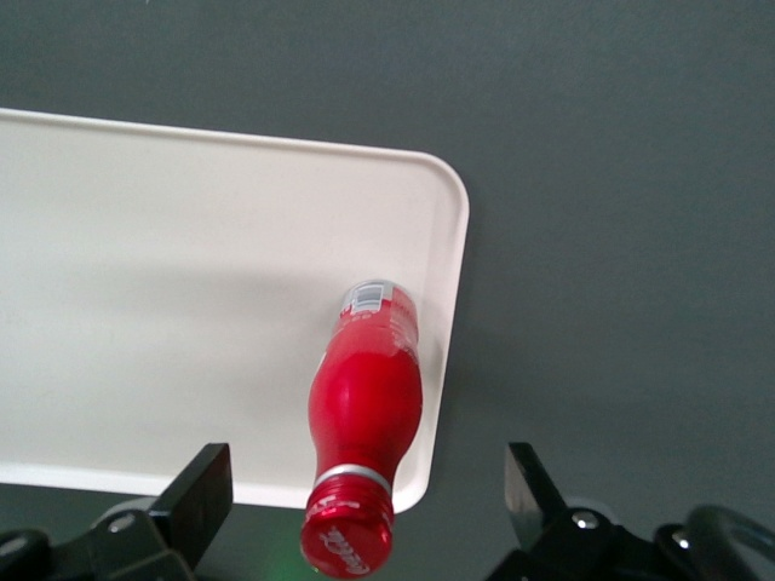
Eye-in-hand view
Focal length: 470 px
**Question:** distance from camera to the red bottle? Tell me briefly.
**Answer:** The red bottle appears at a camera distance of 0.175m.

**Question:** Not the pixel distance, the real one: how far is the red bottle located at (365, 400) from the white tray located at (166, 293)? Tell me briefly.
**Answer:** Straight-line distance, the red bottle located at (365, 400) to the white tray located at (166, 293): 0.188m.

